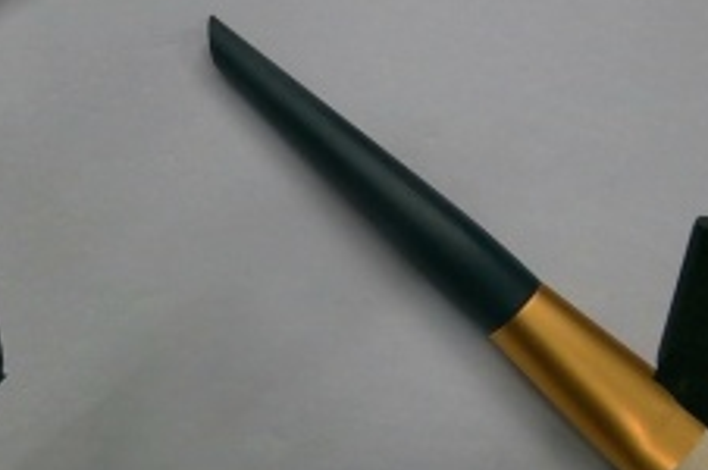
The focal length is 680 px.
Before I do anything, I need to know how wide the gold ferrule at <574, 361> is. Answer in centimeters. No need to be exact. Best guess: 2 centimeters.
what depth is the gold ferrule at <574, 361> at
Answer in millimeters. 148 millimeters, roughly.
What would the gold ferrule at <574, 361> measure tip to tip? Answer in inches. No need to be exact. I'd put the gold ferrule at <574, 361> at 2 inches.
